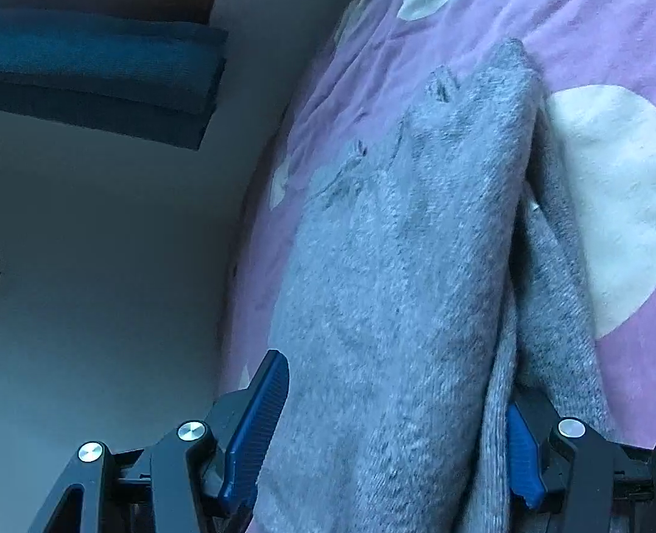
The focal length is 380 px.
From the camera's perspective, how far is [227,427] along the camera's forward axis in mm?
83

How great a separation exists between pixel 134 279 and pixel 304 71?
836 millimetres

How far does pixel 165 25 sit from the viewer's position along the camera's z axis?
1.754 feet

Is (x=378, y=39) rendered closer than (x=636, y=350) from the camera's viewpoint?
No

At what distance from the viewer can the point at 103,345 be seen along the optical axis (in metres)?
0.982

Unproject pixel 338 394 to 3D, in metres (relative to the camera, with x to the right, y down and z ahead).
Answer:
(0.004, 0.057, 0.161)

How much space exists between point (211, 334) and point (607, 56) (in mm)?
1122

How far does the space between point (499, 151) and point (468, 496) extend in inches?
4.07

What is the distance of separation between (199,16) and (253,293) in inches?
20.05

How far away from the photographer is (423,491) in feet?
0.286

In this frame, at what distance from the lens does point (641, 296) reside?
75 mm

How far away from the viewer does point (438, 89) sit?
0.572 feet

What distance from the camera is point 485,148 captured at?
108 mm

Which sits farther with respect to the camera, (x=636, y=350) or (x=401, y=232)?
(x=401, y=232)

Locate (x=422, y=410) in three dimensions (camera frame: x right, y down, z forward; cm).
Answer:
(2.5, 4.0, 9.5)

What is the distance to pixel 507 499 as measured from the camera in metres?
0.075

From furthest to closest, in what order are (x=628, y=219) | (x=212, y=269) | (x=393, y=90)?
(x=212, y=269) → (x=393, y=90) → (x=628, y=219)

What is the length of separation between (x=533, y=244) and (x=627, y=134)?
0.050 meters

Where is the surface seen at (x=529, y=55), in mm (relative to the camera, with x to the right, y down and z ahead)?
(87, -96, 131)

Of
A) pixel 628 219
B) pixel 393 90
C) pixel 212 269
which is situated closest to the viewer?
pixel 628 219

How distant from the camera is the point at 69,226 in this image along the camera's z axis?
105.1 centimetres

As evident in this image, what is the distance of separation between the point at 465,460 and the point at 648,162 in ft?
0.336

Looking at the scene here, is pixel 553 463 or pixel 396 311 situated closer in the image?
pixel 553 463
